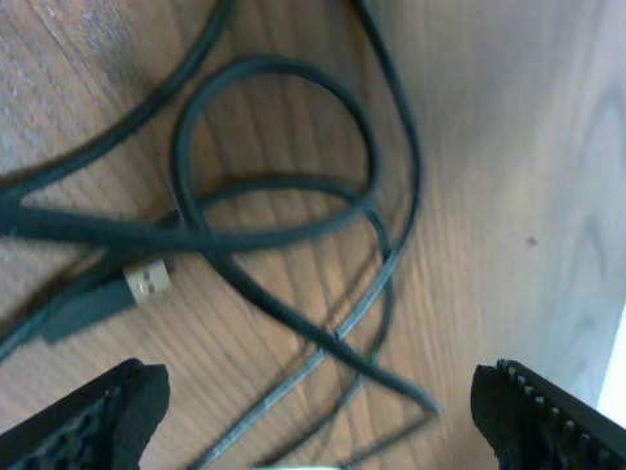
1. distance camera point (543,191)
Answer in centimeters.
About 25.6 centimeters.
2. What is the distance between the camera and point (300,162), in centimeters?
It's roughly 15.5 centimeters from the lens.
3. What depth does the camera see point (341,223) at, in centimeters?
The camera is 17.9 centimeters from point (341,223).
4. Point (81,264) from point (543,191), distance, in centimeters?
I'd say 25.0 centimeters.
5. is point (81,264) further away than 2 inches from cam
Yes.
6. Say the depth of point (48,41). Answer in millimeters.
Maybe 103 millimeters.
